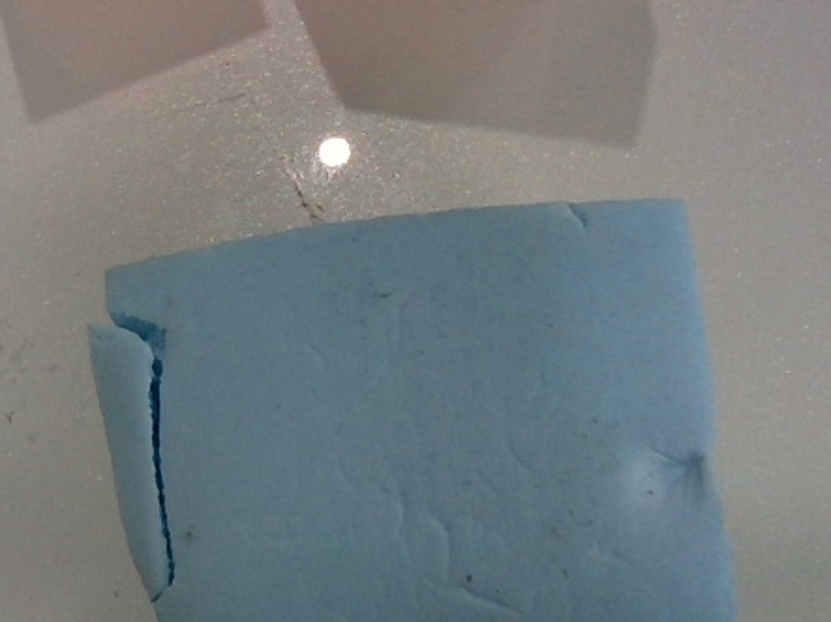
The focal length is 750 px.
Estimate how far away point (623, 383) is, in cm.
6.6
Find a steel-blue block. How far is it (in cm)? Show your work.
Pixel: (436, 514)
Endpoints: (133, 558), (719, 500)
Span in the image = sqrt((719 - 133)^2 + (558 - 500)^2) = 589 px
Real span ≈ 5.3 cm
Distance from the camera = focal length * real span / span in the image = 750 * 5.3 / 589 = 6.7 cm
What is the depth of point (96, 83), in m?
0.177
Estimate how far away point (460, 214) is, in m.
0.070
